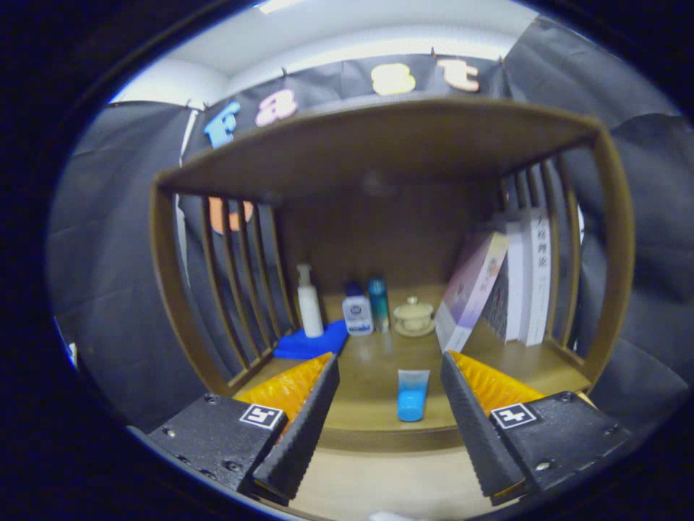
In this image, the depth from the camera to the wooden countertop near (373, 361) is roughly 38 centimeters.
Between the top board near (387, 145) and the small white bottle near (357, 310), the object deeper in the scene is the small white bottle.
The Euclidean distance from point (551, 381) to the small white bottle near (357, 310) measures 40 centimeters.
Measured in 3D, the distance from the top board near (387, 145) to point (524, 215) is 24 centimeters.
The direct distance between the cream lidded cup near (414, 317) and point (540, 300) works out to 24 centimeters.
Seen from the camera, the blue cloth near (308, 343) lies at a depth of 43 centimeters.
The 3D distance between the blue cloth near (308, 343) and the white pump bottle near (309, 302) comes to 11 centimeters.
